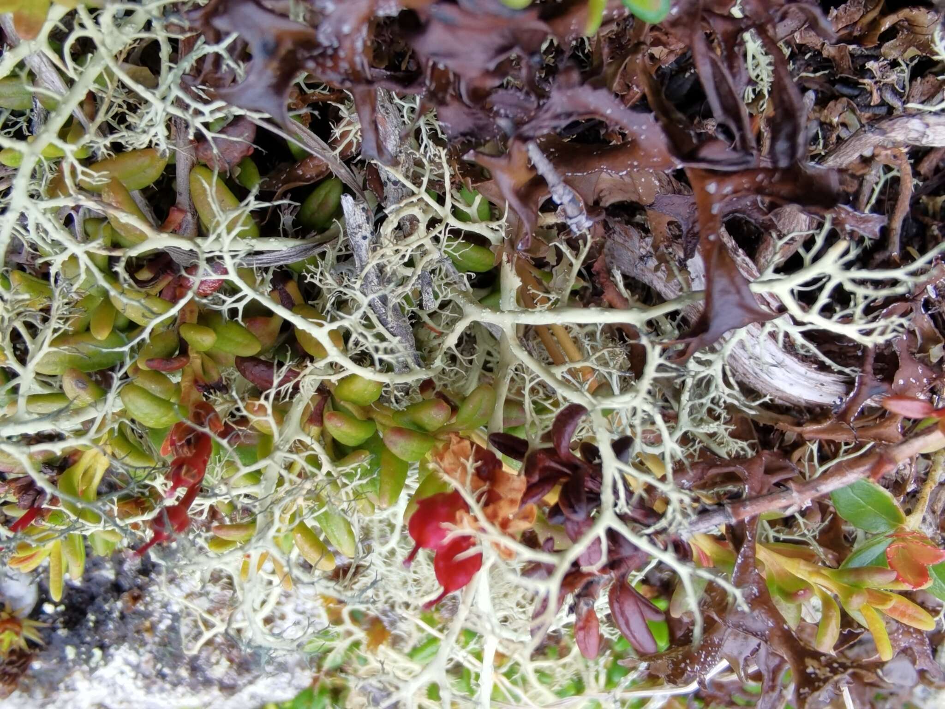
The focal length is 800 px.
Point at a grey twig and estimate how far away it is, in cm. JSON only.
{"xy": [184, 179], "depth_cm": 6.4}
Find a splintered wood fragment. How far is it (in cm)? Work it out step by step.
Position in the image: (375, 280)
Opposite edges: (343, 195), (409, 367)
Size in the image = sqrt((409 - 343)^2 + (367 - 195)^2) = 184 px
Actual size ≈ 1.5 cm
Depth = focal length * actual size / size in the image = 800 * 1.5 / 184 = 6.5 cm
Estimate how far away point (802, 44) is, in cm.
6.1
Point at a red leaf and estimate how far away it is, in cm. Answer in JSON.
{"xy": [633, 616], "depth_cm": 6.4}
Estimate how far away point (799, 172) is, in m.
0.05
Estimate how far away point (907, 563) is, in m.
0.07
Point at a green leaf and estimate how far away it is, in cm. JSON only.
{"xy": [868, 507], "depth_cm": 7.0}
